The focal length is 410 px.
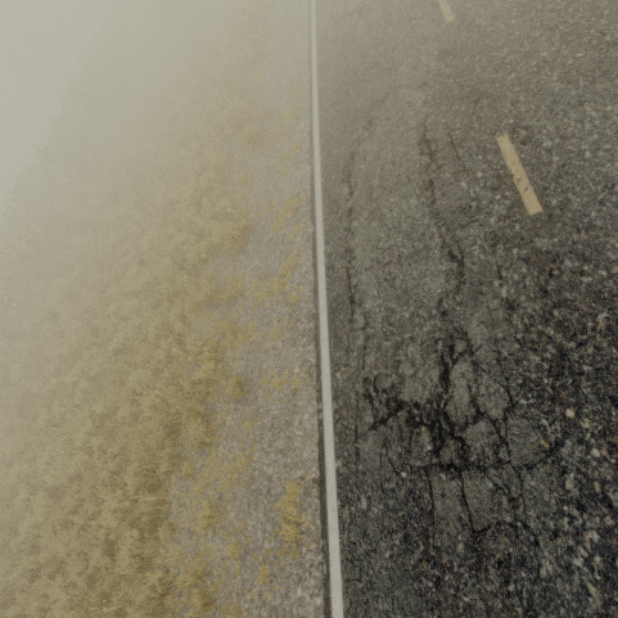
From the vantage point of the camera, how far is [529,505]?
4226mm

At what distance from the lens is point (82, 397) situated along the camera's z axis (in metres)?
10.3

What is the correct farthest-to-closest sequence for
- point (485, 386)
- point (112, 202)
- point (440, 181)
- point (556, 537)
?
point (112, 202), point (440, 181), point (485, 386), point (556, 537)

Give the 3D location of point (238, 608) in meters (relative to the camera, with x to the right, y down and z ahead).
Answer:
(-0.96, 4.12, 5.89)

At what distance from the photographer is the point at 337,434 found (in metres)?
6.00

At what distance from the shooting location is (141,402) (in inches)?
336

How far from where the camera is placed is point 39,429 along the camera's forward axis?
35.9 ft

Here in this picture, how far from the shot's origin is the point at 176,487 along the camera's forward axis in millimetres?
7624

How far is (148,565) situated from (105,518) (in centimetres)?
137

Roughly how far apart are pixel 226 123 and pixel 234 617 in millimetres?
12761

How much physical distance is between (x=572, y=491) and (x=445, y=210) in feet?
14.0

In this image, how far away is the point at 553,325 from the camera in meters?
4.82

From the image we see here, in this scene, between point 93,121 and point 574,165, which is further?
point 93,121

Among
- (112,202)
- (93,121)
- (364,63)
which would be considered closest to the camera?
(364,63)

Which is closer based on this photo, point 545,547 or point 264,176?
point 545,547

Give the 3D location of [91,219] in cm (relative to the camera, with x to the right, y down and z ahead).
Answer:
(-803, -338, 1567)

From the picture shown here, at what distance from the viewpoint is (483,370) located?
200 inches

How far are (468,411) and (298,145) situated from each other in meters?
7.84

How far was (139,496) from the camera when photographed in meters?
7.39

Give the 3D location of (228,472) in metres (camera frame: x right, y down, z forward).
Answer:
(-1.31, 2.67, 6.96)

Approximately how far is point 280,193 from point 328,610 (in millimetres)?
8109

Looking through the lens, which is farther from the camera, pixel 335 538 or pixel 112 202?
pixel 112 202
